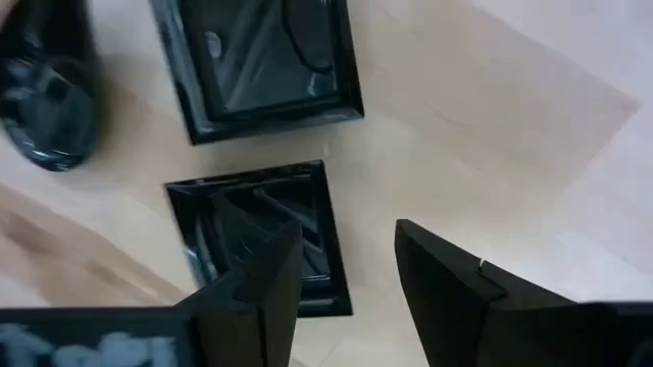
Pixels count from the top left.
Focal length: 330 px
To line the gripper up with the black square mini plate at column 261, row 59, it should move 3 centimetres left and 5 centimetres up.
Along the tool axis, the black square mini plate at column 261, row 59 sits beyond the tool tip by 2 centimetres.
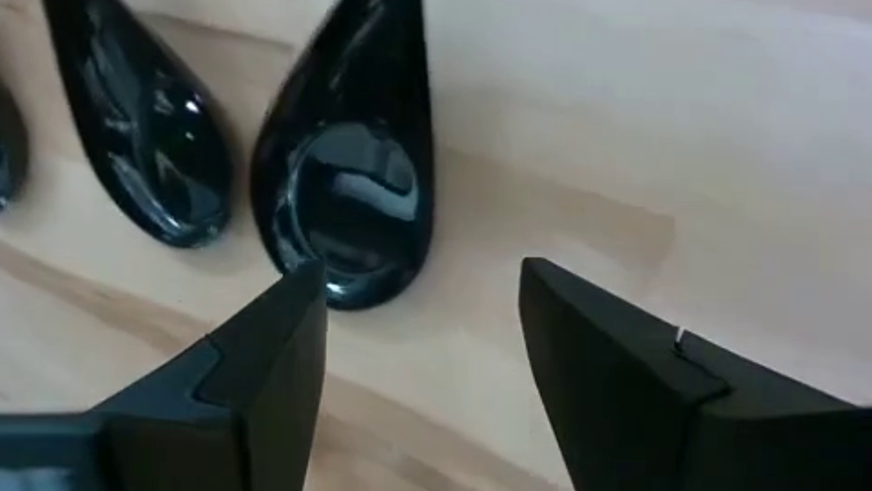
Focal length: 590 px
To line the gripper up with the glossy black teardrop plate at column 341, row 165, it should move 2 centimetres left and 1 centimetre up.
Along the tool axis, the glossy black teardrop plate at column 341, row 165 sits beyond the tool tip by 3 centimetres.
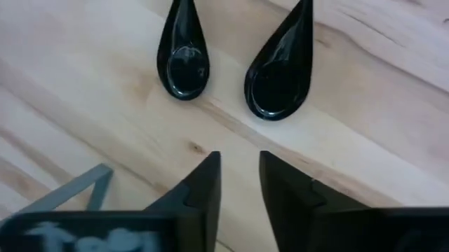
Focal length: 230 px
To line the gripper up with the glossy black teardrop plate at column 183, row 58, it should move 4 centimetres left and 4 centimetres up.
Along the tool axis, the glossy black teardrop plate at column 183, row 58 sits beyond the tool tip by 10 centimetres.
